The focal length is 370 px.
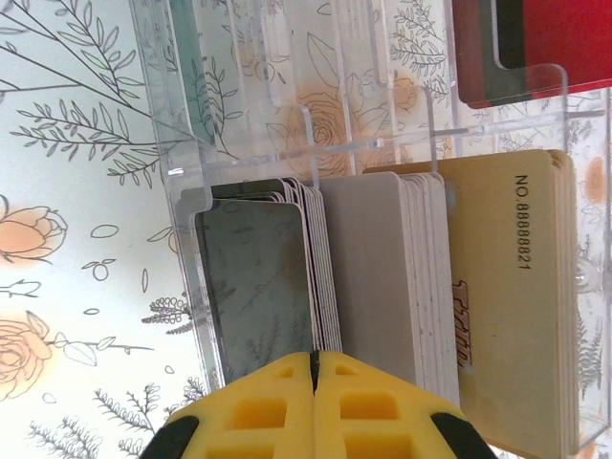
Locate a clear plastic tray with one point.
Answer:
[239, 143]

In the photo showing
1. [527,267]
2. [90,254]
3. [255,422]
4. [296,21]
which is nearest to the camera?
[255,422]

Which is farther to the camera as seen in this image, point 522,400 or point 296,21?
point 296,21

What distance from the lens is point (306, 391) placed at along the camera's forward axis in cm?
7.1

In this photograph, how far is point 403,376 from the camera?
0.334ft

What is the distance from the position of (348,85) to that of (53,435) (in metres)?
0.179

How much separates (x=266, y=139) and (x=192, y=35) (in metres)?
0.046

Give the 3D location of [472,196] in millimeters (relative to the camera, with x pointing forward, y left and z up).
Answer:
(101, -44, 9)

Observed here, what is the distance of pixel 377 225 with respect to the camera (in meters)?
0.099

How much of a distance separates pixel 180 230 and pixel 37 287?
0.156ft

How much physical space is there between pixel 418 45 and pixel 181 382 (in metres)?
0.198

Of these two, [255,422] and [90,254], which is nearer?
[255,422]

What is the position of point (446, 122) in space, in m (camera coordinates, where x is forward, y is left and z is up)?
(0.213, -0.079, 0.061)

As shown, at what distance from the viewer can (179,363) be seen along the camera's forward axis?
0.142 meters

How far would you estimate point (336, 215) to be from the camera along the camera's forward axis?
107mm

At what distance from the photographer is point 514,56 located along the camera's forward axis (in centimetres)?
10.9

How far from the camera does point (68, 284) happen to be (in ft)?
0.398

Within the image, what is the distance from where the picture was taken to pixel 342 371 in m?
0.080
